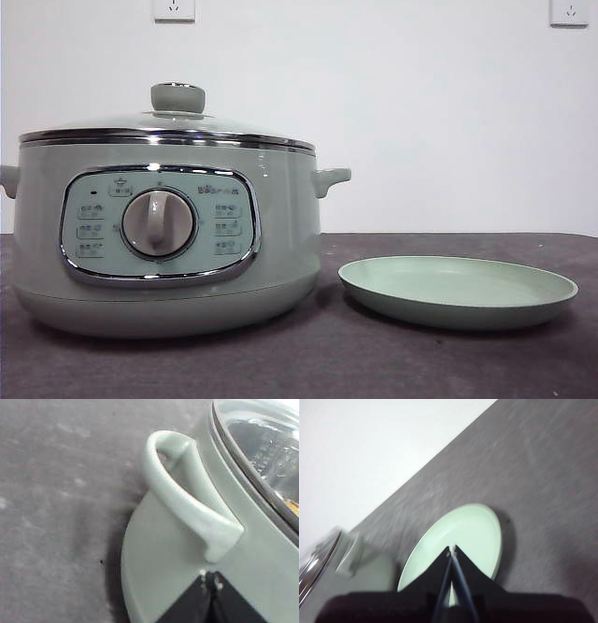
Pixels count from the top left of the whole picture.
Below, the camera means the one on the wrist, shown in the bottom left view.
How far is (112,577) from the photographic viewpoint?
302mm

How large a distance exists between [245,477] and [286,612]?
2.45 inches

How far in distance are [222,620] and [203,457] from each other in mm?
132

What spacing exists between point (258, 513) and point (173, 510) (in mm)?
37

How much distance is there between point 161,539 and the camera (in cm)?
23.4

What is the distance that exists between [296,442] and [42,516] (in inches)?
8.17

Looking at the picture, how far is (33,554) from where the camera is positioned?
288mm

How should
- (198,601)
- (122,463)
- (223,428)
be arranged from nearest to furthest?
(198,601) → (223,428) → (122,463)

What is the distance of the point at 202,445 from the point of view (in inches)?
8.82

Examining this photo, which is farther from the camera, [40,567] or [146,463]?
[40,567]

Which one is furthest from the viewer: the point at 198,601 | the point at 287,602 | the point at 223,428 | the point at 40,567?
the point at 40,567

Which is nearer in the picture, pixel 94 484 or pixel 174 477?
pixel 174 477

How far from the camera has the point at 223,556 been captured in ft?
0.63

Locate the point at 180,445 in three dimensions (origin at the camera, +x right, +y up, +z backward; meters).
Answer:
(0.017, 0.036, -0.229)

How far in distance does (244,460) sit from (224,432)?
0.089 feet

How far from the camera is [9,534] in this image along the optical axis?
292 mm

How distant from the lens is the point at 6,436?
368 mm

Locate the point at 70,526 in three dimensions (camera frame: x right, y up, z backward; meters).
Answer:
(-0.057, -0.011, -0.323)

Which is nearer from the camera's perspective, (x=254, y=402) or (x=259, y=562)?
(x=259, y=562)

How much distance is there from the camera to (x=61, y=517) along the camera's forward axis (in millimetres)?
325

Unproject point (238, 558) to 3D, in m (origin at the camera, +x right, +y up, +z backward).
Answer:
(0.040, -0.022, -0.188)

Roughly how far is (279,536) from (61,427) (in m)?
0.29

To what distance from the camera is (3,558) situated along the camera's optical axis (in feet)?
0.91
